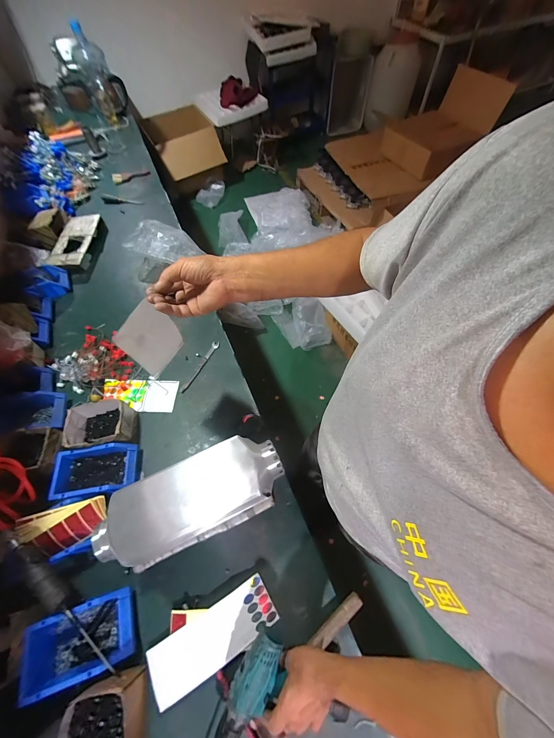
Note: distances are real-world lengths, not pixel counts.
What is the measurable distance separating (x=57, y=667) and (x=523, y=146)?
1020 mm

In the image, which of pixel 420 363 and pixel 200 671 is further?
pixel 200 671

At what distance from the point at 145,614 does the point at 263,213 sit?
2.560 m

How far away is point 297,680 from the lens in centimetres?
43.0

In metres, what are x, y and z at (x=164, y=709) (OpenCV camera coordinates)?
(-0.209, 0.634, 0.503)

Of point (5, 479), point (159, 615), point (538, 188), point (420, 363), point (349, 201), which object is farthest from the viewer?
point (349, 201)

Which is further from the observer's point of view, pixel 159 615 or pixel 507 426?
pixel 159 615

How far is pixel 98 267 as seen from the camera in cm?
120.0

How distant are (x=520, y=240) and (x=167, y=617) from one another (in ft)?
2.723

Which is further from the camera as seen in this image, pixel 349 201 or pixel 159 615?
pixel 349 201

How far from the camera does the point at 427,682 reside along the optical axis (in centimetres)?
32.3

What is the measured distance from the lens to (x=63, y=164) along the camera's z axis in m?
1.531

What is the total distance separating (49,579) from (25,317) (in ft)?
2.606

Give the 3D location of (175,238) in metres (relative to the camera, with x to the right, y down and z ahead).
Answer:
(-0.438, -0.564, 1.172)

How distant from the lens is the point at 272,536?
64.8 centimetres

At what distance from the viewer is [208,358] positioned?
903 mm

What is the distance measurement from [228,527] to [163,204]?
150.2cm

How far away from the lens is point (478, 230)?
182mm

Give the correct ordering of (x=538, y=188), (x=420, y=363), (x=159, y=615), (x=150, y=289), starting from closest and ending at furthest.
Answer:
(x=538, y=188)
(x=420, y=363)
(x=150, y=289)
(x=159, y=615)

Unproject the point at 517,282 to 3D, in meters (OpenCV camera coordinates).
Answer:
(0.146, -0.053, 0.165)

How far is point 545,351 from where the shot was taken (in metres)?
0.149

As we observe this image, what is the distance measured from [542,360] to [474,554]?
136mm

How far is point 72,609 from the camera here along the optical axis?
0.540 m
